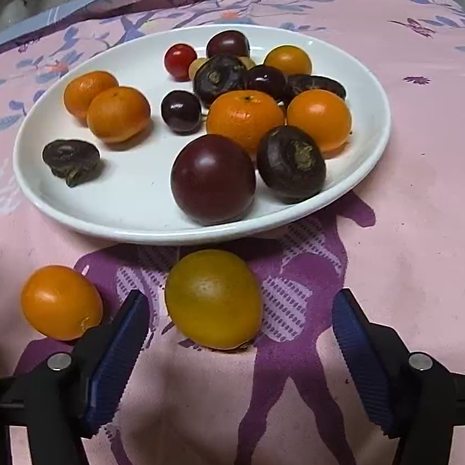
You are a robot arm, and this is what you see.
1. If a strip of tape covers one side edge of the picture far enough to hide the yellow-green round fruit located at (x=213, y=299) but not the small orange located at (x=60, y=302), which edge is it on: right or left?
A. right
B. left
A
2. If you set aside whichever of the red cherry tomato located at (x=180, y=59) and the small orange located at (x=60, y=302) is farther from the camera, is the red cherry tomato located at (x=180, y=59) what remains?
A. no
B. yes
A
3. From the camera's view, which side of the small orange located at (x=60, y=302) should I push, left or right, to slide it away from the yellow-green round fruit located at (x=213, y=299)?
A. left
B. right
B
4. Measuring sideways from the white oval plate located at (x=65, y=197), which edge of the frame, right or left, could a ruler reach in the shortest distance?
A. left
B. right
A
